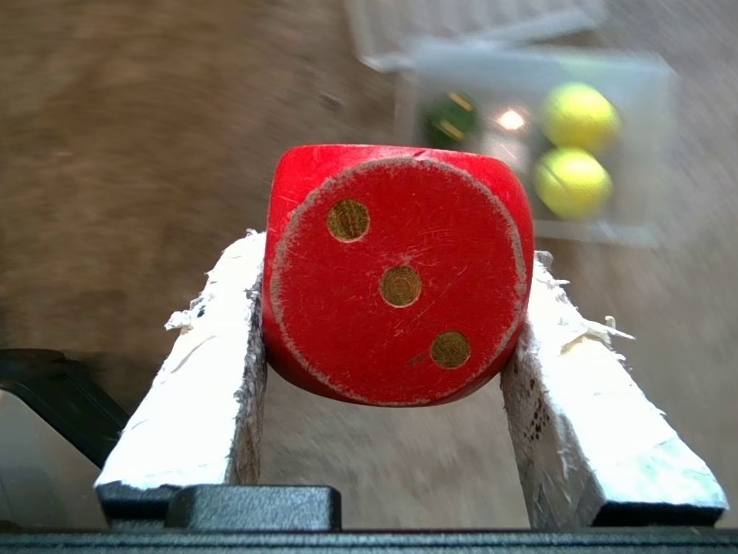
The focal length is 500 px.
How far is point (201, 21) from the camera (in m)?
0.56
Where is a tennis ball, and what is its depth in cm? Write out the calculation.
Pixel: (572, 183)
Edges: (544, 155), (598, 210)
Apparent size = √((598 - 544)² + (210 - 155)²) = 77 px
Actual size ≈ 8.4 cm
Distance = focal length · actual size / apparent size = 500 · 8.4 / 77 = 54.5 cm
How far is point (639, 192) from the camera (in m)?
0.50
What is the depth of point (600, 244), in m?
0.56
